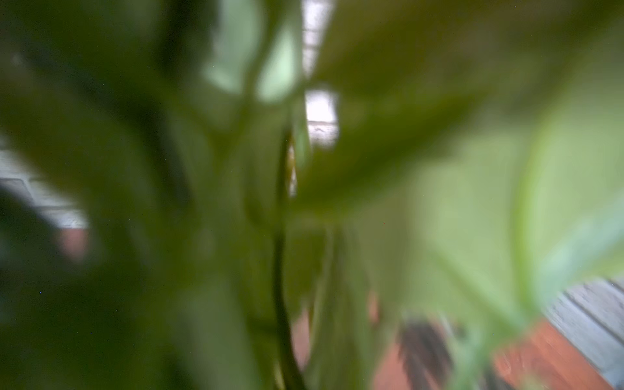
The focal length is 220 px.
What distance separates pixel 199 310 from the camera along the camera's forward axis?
0.545 feet

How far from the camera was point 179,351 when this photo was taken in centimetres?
8.2

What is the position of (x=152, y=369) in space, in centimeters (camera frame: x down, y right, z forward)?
(5.1, -4.4, 6.6)

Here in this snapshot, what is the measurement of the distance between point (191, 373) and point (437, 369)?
14.6 cm

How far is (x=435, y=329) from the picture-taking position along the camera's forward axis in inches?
3.03

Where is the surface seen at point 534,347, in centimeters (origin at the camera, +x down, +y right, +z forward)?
(15.7, 25.2, 23.4)

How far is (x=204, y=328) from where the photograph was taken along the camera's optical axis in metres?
0.162

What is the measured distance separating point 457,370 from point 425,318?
0.017 metres

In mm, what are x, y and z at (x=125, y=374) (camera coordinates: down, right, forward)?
(47, -47, 59)

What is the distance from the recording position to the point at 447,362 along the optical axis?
72mm

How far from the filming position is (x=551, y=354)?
23.0cm

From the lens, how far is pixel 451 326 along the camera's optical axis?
0.224 meters

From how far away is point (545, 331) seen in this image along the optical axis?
0.819 feet

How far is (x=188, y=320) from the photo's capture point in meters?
0.088
